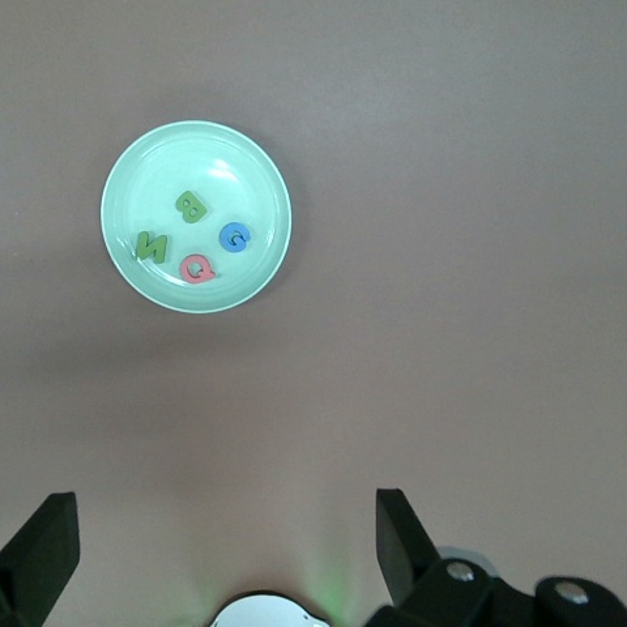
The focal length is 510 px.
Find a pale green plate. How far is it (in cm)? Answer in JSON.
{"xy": [207, 160], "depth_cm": 52.7}
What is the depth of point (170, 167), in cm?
52.9
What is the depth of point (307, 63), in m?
0.503
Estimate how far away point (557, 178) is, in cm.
53.4
